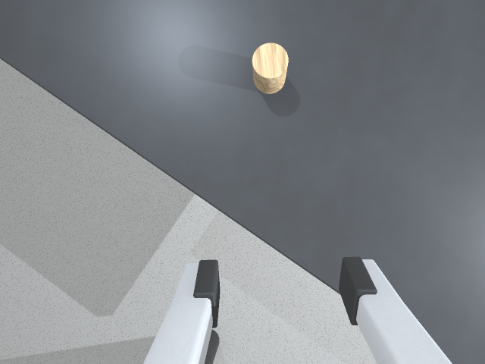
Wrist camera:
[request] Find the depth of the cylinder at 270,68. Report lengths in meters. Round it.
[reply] It's 0.32 m away.
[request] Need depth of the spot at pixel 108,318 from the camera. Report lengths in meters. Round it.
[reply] It's roughly 1.31 m from the lens.
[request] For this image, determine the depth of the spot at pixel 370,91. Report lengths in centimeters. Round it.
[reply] 36 cm or so.
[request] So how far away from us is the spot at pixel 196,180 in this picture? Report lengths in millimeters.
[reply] Depth: 371 mm.
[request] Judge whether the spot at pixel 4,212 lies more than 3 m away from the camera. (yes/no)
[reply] no
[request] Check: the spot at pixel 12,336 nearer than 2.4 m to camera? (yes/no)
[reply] yes
